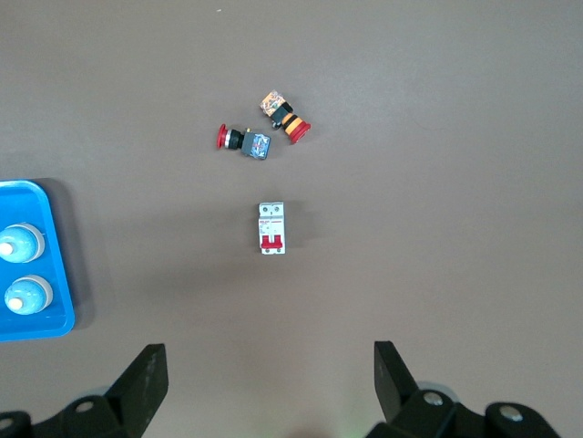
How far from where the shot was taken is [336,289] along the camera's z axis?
0.600 m

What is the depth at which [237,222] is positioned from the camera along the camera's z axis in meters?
0.575

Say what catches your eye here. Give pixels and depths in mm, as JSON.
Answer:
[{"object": "bells", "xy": [21, 245], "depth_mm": 545}]

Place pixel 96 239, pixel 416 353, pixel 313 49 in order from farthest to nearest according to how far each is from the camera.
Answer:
1. pixel 416 353
2. pixel 96 239
3. pixel 313 49

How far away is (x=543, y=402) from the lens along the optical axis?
0.645 metres

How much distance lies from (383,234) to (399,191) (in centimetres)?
7.6

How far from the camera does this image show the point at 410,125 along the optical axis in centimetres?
54.4

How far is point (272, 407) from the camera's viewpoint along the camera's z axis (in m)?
0.647

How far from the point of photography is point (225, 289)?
1.964 feet

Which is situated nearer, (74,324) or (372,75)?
(372,75)

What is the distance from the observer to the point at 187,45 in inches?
20.49

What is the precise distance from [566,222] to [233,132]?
55.7 cm

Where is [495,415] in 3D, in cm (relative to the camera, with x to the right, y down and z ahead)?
(5.5, 5.3, 9.6)

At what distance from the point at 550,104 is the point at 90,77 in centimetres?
70.5

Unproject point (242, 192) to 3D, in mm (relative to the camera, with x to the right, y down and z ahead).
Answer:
(-81, -45, 565)

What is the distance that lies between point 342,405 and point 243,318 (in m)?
0.249

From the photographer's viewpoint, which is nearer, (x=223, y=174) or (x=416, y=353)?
(x=223, y=174)

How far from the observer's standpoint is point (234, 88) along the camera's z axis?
0.533m
